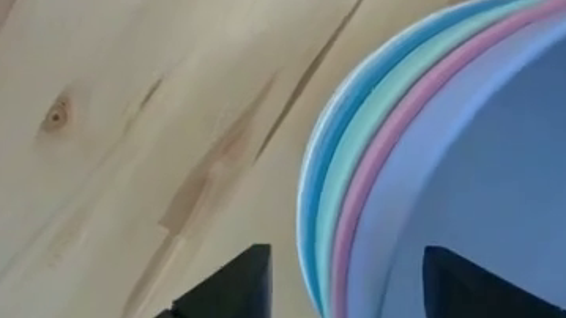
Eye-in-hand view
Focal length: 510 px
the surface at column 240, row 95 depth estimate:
9.2 inches.
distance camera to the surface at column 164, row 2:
8.7 inches.
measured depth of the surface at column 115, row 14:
8.6 inches.
